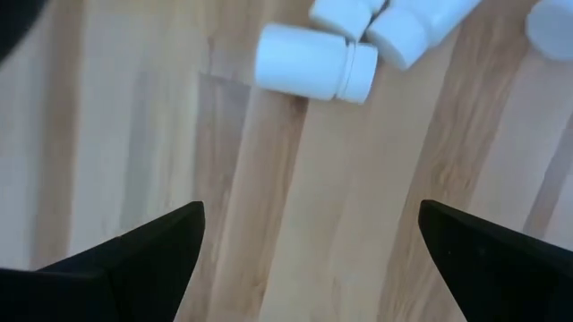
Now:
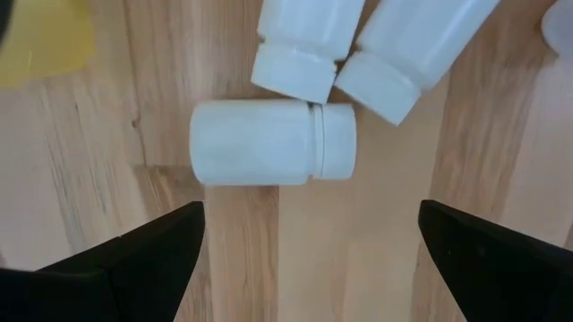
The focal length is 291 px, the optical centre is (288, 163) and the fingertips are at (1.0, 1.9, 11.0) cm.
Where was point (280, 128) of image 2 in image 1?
[323, 50]
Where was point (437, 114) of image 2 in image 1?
[440, 75]
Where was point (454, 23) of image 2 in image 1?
out of view
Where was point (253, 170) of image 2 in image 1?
[297, 77]
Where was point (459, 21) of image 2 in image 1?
out of view
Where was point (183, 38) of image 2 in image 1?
out of view
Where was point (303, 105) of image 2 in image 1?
[342, 39]
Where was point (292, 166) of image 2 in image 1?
[323, 83]
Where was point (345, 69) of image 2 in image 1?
[377, 19]
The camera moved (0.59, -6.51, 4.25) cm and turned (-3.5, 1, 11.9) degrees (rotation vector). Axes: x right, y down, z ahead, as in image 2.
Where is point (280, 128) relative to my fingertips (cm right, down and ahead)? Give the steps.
In image 1: (323, 50)
Lens distortion: small
Without the rotation = (323, 50) rotated by (3.5, -1, -11.9) degrees = (292, 25)
Parallax in y = 25 - 128 = -103 px
Pixels from centre = 25 - 163 = -138 px
Depth = (focal length * move down - pixels from centre * move ahead) / parallax = (291 * (-6.51) - (-138) * 4.25) / (-103) = (-1894.41 - (-586.5)) / (-103) = -1307.91 / (-103) = 12.7 cm
Right of the camera = (x - centre x) * depth / focal length = (280 - 288) * 12.7 / 291 = -0.3 cm
Down from the camera = (y - centre y) * depth / focal length = (128 - 163) * 12.7 / 291 = -1.5 cm
From the fingertips = (right, down, depth) - fingertips = (-0.3, -1.5, 12.7) - (1.0, 1.9, 11.0) = (-1.3, -3.4, 1.7) cm
Would the fingertips close on that exact spot? no
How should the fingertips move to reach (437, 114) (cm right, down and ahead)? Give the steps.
In image 1: (440, 75)
Lens distortion: small
Without the rotation = (440, 75) rotated by (3.5, -1, -11.9) degrees = (414, 26)
Parallax in y = 26 - 114 = -88 px
Pixels from centre = 26 - 163 = -137 px
Depth = (focal length * move down - pixels from centre * move ahead) / parallax = (291 * (-6.51) - (-137) * 4.25) / (-88) = (-1894.41 - (-582.25)) / (-88) = -1312.16 / (-88) = 14.9 cm
Right of the camera = (x - centre x) * depth / focal length = (437 - 288) * 14.9 / 291 = 7.6 cm
Down from the camera = (y - centre y) * depth / focal length = (114 - 163) * 14.9 / 291 = -2.5 cm
From the fingertips = (right, down, depth) - fingertips = (7.6, -2.5, 14.9) - (1.0, 1.9, 11.0) = (6.6, -4.4, 3.9) cm
Would the fingertips close on that exact spot? no
